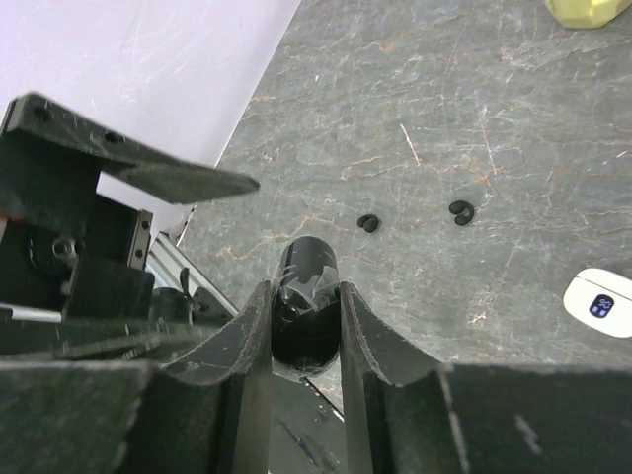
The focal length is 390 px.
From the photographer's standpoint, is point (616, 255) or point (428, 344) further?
point (428, 344)

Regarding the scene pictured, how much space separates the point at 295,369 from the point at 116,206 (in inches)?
7.25

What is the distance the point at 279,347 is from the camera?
0.126 m

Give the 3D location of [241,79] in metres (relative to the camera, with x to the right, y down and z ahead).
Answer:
(-0.146, -0.317, 0.768)

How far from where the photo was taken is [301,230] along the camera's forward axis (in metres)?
0.543

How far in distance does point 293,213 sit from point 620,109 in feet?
1.259

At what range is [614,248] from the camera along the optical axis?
0.316 m

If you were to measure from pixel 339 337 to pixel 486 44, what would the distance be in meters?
0.449

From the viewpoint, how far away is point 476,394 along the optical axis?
1.31 inches

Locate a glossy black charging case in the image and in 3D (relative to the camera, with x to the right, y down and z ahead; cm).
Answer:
[304, 281], at (-0.3, 1.5, 13.1)

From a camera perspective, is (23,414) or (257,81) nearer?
(23,414)

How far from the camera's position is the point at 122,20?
1.992ft

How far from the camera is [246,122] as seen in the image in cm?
70.6

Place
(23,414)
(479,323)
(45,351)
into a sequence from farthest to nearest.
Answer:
(479,323)
(45,351)
(23,414)

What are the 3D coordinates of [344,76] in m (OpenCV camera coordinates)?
(0.045, -0.242, 0.578)

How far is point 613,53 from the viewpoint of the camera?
35.8 cm

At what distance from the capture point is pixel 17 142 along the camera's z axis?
19.1 centimetres

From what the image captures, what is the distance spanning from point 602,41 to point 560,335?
0.926 ft
